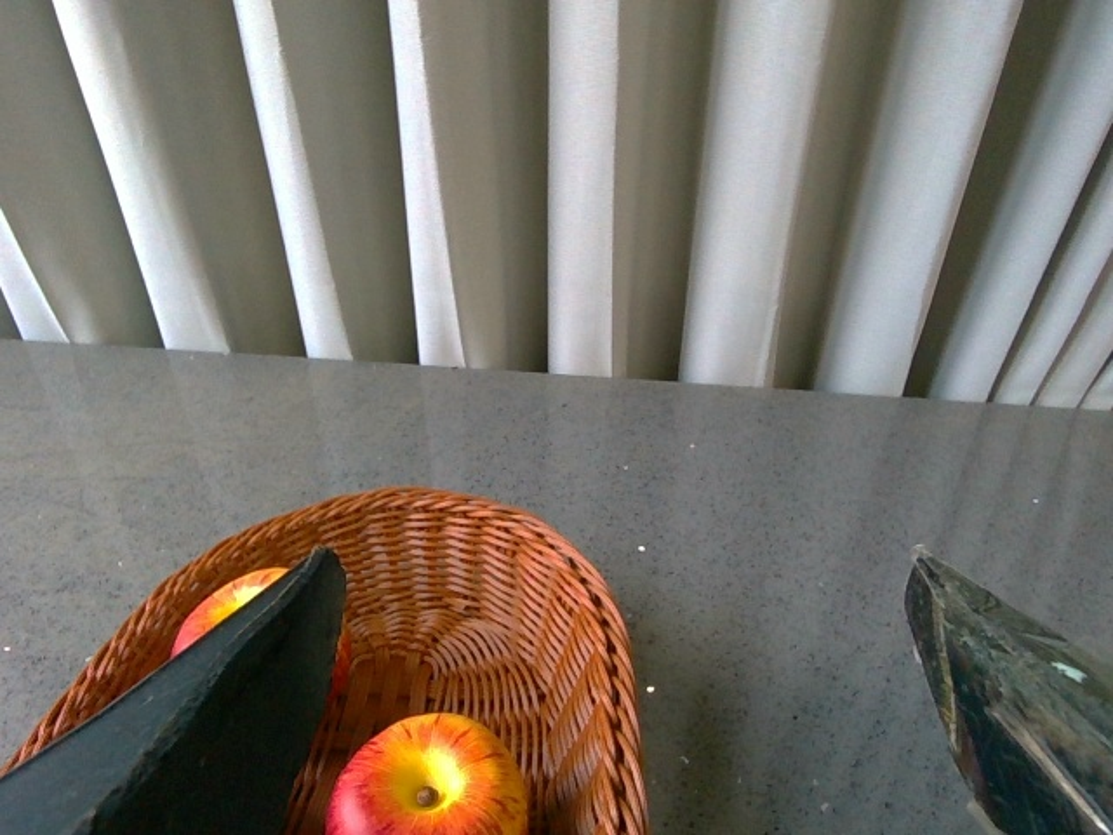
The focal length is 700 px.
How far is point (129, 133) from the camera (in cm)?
58.2
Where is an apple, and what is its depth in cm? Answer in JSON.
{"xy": [435, 774], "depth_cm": 24.8}
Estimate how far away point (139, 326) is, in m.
0.73
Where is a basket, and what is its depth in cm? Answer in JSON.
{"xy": [480, 618], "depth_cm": 39.3}
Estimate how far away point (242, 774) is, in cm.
7.4
